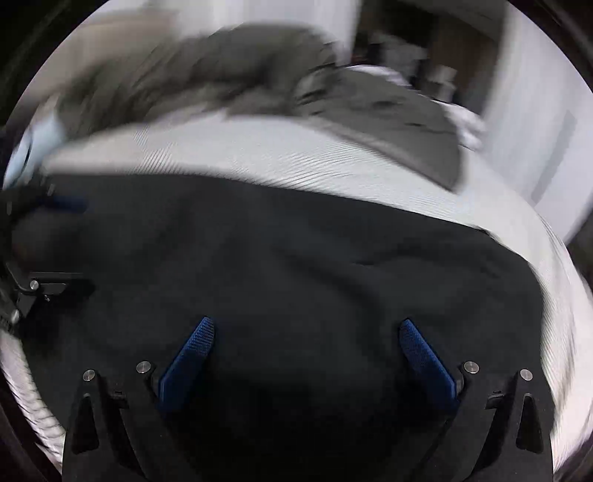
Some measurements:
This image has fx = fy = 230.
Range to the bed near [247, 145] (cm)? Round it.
38

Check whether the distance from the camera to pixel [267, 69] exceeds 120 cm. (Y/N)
N

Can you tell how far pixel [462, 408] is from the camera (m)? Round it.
0.04

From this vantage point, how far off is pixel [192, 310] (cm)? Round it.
12

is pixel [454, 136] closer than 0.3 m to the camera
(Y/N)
N

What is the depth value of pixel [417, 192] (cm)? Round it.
33

